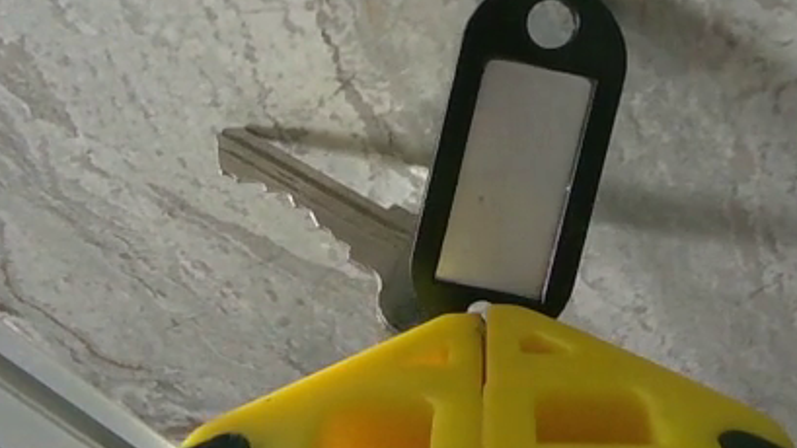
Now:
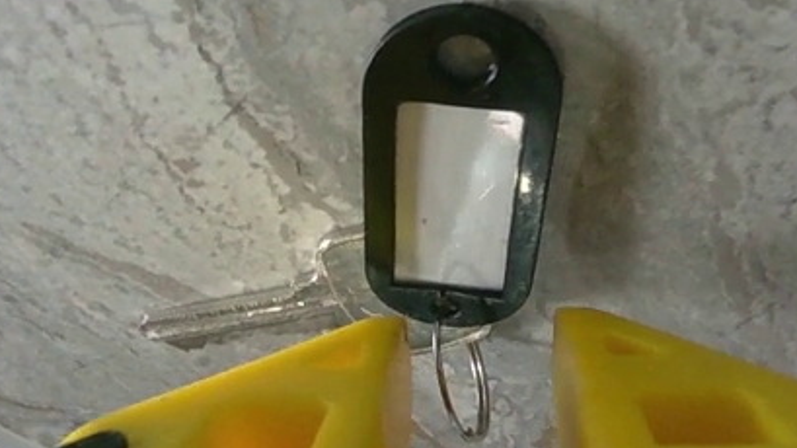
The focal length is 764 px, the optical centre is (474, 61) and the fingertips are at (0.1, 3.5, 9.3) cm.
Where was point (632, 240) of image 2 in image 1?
[663, 210]
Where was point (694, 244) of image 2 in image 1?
[716, 215]
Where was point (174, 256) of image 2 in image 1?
[273, 218]
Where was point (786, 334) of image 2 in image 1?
[793, 304]
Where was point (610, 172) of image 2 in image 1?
[647, 147]
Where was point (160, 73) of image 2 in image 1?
[288, 52]
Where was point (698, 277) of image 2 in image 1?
[718, 246]
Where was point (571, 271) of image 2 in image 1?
[611, 239]
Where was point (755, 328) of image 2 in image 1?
[766, 297]
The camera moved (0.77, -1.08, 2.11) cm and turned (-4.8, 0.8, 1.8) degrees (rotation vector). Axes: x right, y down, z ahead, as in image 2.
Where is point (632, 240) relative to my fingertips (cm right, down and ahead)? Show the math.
Match in image 1: (663, 210)
Lens distortion: small
Corrected for the turn = (663, 210) rotated by (4.8, -0.8, -1.8) degrees = (653, 138)
Disparity in y = 138 - 240 = -102 px
Pixels from centre = 138 - 61 = 77 px
Depth = (focal length * move down - pixels from centre * move ahead) / disparity = (764 * (-1.08) - 77 * 2.11) / (-102) = (-825.12 - 162.47) / (-102) = -987.59 / (-102) = 9.7 cm
Right of the camera = (x - centre x) * depth / focal length = (632 - 474) * 9.7 / 764 = 2.0 cm
Down from the camera = (y - centre y) * depth / focal length = (240 - 61) * 9.7 / 764 = 2.3 cm
Offset = (right, down, depth) - fingertips = (2.0, 2.3, 9.7) - (0.1, 3.5, 9.3) = (1.9, -1.2, 0.4) cm
Is that point where the fingertips would close? maybe
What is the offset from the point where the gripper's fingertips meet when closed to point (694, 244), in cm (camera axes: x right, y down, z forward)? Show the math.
Match in image 1: (716, 215)
Lens distortion: small
Corrected for the turn = (716, 215) rotated by (4.8, -0.8, -1.8) degrees = (705, 142)
Disparity in y = 142 - 244 = -102 px
Pixels from centre = 142 - 61 = 81 px
Depth = (focal length * move down - pixels from centre * move ahead) / disparity = (764 * (-1.08) - 81 * 2.11) / (-102) = (-825.12 - 170.91) / (-102) = -996.03 / (-102) = 9.8 cm
Right of the camera = (x - centre x) * depth / focal length = (694 - 474) * 9.8 / 764 = 2.8 cm
Down from the camera = (y - centre y) * depth / focal length = (244 - 61) * 9.8 / 764 = 2.3 cm
Offset = (right, down, depth) - fingertips = (2.8, 2.3, 9.8) - (0.1, 3.5, 9.3) = (2.7, -1.2, 0.5) cm
Is that point where the fingertips would close? maybe
